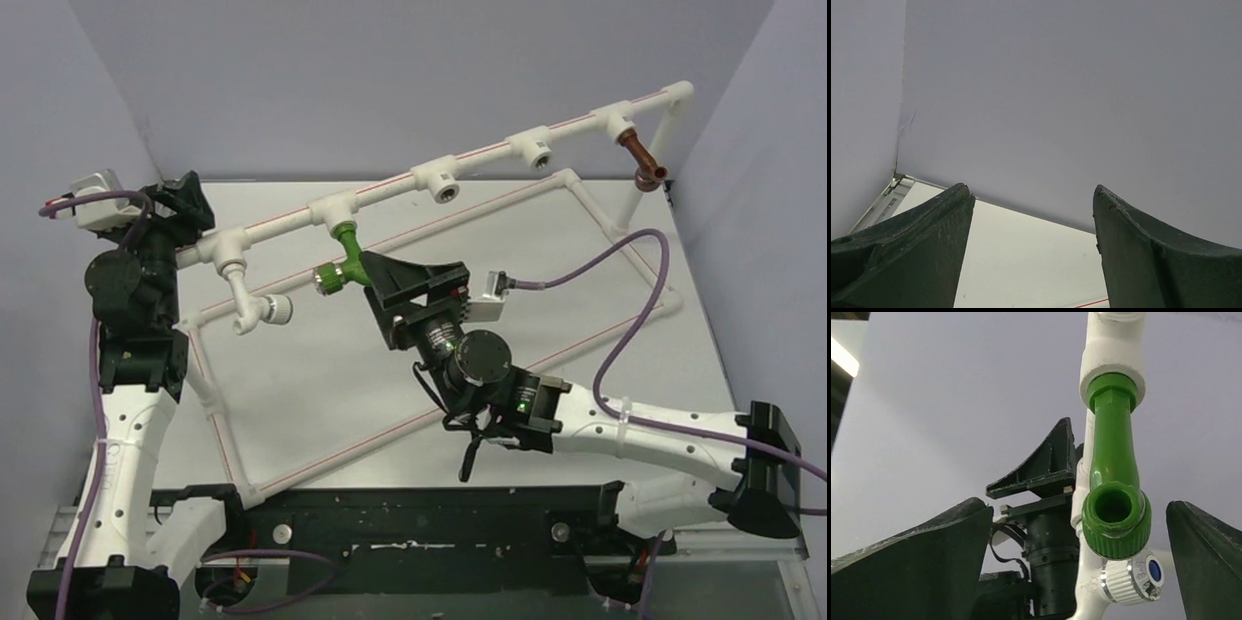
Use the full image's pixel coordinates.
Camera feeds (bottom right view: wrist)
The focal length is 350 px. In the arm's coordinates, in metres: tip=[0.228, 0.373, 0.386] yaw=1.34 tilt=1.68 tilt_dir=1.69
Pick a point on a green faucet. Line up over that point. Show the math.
Green faucet: pixel (1112, 476)
Spot straight below the gripper: (1123, 514)
Offset right in the picture ≈ 0.015 m, after correcting for the viewing angle (in raw pixels, the point is left of the landing spot)
Offset up in the picture ≈ -0.006 m, after correcting for the viewing angle (in raw pixels, the point is above the landing spot)
Picture right, in the arm's axes = (cos(yaw), sin(yaw)) = (cos(1.34), sin(1.34)) = (0.229, 0.973)
Picture up, in the arm's axes = (-sin(yaw), cos(yaw)) = (-0.973, 0.229)
Move = offset right · picture right + offset up · picture up = 0.015 · (0.229, 0.973) + (-0.006) · (-0.973, 0.229) = (0.009, 0.013) m
New position = tip + move = (0.228, 0.373) + (0.009, 0.013) = (0.237, 0.386) m
Distance to move = √(0.009² + 0.013²) = 0.016 m
Lined up before moving (within 0.02 m)? 0.016 < 0.02, so yes
